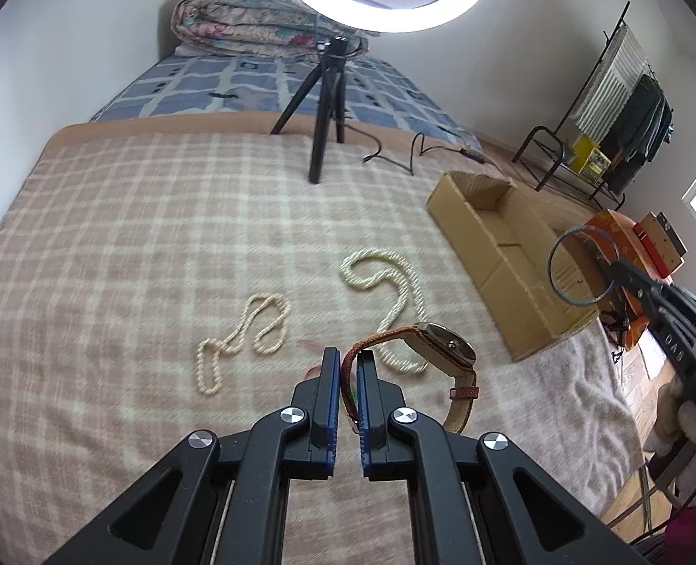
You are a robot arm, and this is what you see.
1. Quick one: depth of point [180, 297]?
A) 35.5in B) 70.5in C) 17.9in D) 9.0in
D) 9.0in
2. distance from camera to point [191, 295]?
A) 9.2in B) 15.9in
A) 9.2in
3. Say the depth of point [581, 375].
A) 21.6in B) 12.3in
B) 12.3in
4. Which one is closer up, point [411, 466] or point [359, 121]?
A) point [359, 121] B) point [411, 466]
B) point [411, 466]
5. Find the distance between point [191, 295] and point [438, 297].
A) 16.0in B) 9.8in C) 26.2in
B) 9.8in
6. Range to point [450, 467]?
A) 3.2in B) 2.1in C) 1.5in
B) 2.1in
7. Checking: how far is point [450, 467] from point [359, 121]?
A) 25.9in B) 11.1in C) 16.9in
A) 25.9in
